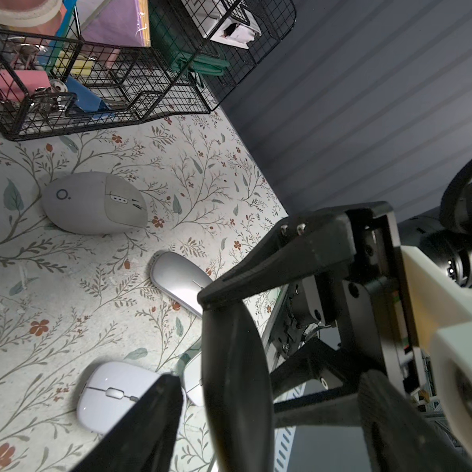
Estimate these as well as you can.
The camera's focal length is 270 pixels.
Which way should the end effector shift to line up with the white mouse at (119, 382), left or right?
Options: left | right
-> left
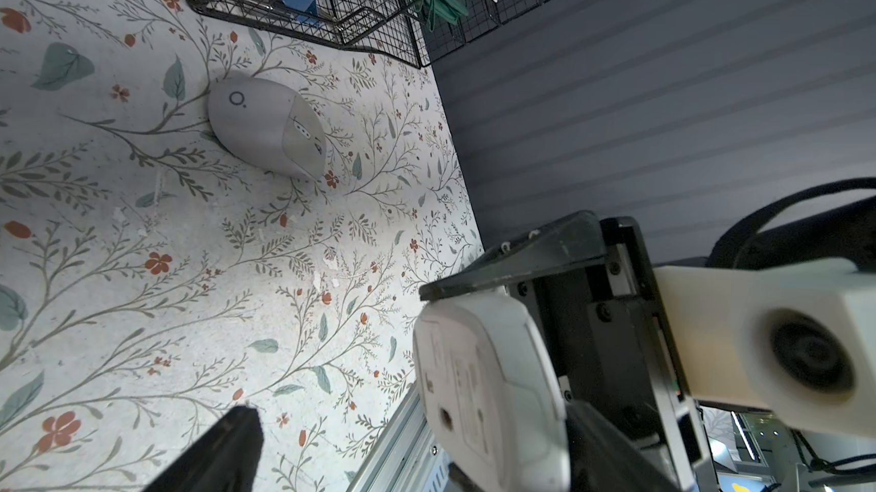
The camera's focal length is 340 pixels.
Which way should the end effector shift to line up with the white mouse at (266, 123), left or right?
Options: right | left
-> left
